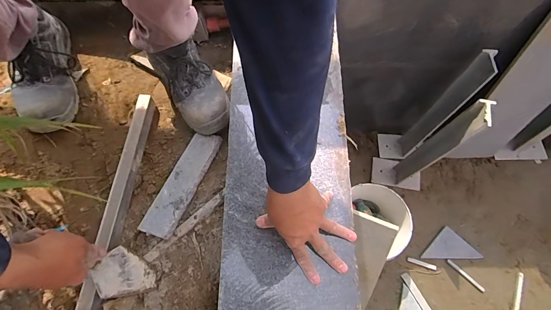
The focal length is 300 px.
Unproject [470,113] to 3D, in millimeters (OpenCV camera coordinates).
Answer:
(670, -144, 1013)

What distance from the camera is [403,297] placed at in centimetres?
144.2

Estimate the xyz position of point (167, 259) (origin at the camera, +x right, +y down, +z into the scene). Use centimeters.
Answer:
(-20.5, 19.7, 55.9)

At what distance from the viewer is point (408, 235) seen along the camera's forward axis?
3.973ft

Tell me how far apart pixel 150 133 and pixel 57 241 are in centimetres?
35.1

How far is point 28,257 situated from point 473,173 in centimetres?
189.0

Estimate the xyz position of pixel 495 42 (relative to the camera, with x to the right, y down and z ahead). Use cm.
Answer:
(73.6, -37.5, 98.6)

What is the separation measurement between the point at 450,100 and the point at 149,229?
1.256 metres

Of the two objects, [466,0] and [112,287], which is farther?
[466,0]

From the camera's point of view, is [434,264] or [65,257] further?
[434,264]

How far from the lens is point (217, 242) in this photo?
21.57 inches

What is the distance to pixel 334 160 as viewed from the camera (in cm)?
52.2

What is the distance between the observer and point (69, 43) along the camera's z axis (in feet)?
2.391

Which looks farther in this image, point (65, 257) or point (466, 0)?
point (466, 0)

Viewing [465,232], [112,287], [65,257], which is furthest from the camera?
[465,232]

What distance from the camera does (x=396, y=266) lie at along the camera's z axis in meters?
1.491

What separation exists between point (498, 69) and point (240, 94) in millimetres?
910

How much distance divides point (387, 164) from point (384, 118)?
281 mm

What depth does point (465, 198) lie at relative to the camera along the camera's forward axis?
1675 mm

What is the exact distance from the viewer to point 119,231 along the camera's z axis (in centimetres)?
58.3

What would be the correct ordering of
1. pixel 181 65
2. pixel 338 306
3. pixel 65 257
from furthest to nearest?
pixel 181 65 → pixel 338 306 → pixel 65 257

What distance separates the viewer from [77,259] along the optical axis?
377mm

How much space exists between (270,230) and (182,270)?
0.665 ft
